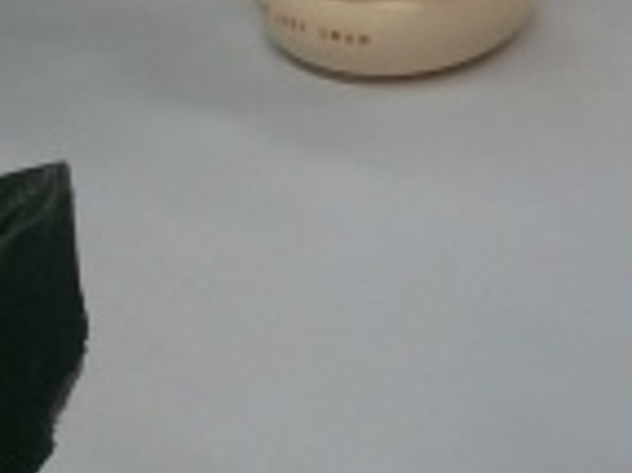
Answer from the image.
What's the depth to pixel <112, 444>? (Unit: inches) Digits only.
8.7
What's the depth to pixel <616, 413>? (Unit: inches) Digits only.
8.3
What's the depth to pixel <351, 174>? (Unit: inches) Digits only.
11.4
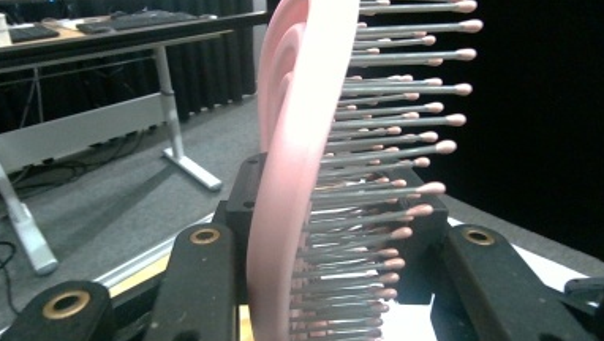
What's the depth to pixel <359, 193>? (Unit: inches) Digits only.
3.0
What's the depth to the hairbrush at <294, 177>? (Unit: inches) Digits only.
2.4
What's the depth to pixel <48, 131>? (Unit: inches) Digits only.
53.3
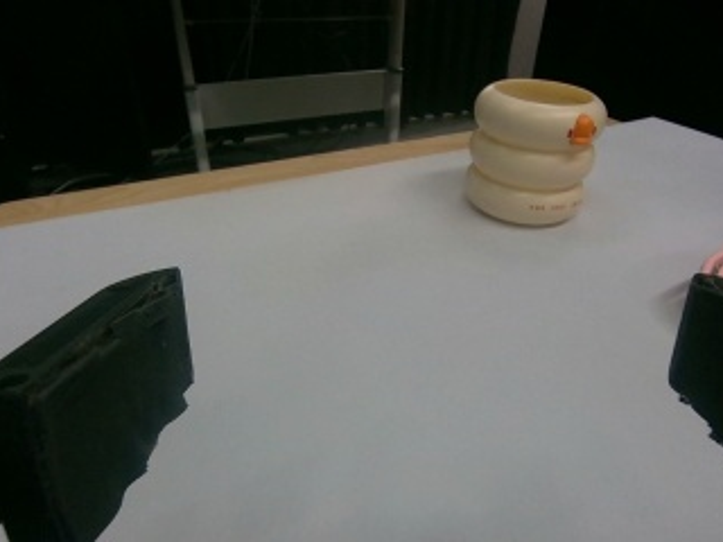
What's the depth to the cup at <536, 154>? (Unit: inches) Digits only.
14.4
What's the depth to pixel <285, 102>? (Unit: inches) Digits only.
69.4
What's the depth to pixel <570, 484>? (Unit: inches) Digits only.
8.3
